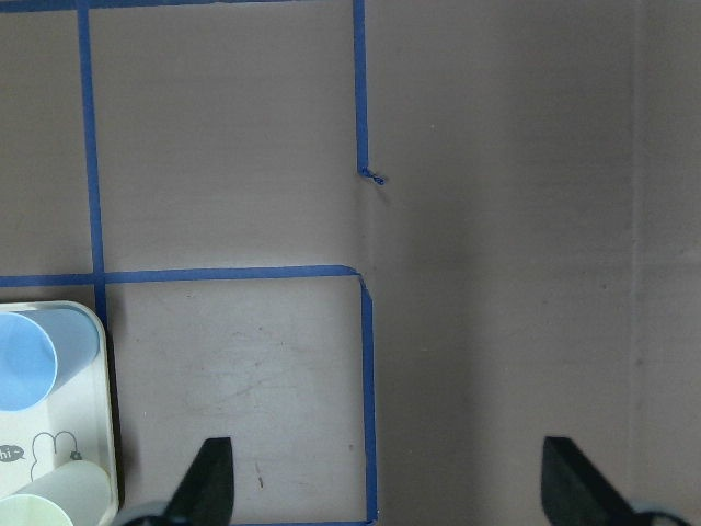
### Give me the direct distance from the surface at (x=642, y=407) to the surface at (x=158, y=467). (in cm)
44.7 cm or so.

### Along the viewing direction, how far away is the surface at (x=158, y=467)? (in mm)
I'd estimate 469 mm.

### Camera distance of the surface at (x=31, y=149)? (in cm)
Maybe 44.9 cm.

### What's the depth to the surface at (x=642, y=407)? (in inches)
Around 18.1 in.

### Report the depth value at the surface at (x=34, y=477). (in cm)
It's about 47.0 cm away.

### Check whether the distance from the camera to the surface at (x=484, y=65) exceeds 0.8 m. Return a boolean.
False

